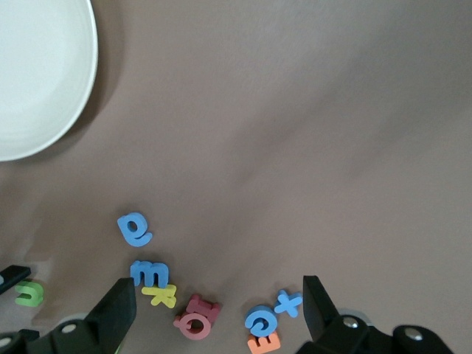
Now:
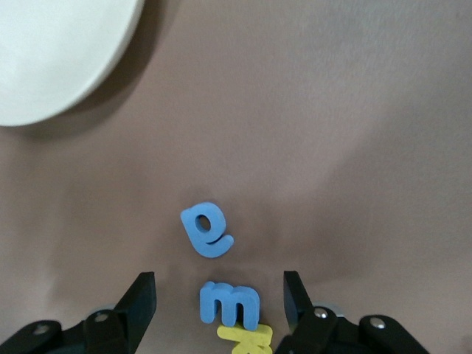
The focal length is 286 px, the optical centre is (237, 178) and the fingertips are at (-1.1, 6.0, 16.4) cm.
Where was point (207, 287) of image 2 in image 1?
[135, 264]
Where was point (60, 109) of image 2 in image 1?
[36, 151]
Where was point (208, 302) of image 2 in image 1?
[135, 273]
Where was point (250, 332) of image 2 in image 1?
[162, 289]
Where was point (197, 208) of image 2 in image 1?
[128, 217]
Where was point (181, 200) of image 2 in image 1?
[117, 212]
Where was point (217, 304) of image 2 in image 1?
[141, 274]
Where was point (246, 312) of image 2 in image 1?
[160, 278]
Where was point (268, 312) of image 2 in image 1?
[173, 277]
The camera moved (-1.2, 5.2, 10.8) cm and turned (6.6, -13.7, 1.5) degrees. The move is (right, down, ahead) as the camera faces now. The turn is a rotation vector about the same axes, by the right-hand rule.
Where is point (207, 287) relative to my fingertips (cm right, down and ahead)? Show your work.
Same point in image 1: (135, 264)
Lens distortion: small, but the point shifts too little to triangulate reliably
Estimated depth ≈ 17.4 cm
Right of the camera = (x − centre x) × depth ÷ focal length = (207 − 237) × 17.4 ÷ 286 = -1.8 cm
Down from the camera = (y − centre y) × depth ÷ focal length = (287 − 178) × 17.4 ÷ 286 = 6.6 cm
From the fingertips = (right, down, depth) − fingertips = (-1.8, 6.6, 17.4) − (-1.1, 6.0, 16.4) = (-0.7, 0.6, 1.0) cm
Between the fingers? maybe
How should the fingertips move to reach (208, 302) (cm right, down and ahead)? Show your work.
Same point in image 1: (135, 273)
Lens distortion: small
Corrected for the turn = (135, 273) rotated by (-6.6, 13.7, -1.5) degrees = (207, 307)
Shift in y = 307 − 302 = 5 px, too small to triangulate
Estimated depth ≈ 17.5 cm
Right of the camera = (x − centre x) × depth ÷ focal length = (208 − 237) × 17.5 ÷ 286 = -1.8 cm
Down from the camera = (y − centre y) × depth ÷ focal length = (302 − 178) × 17.5 ÷ 286 = 7.6 cm
From the fingertips = (right, down, depth) − fingertips = (-1.8, 7.6, 17.5) − (-1.1, 6.0, 16.4) = (-0.7, 1.6, 1.1) cm
Between the fingers? no
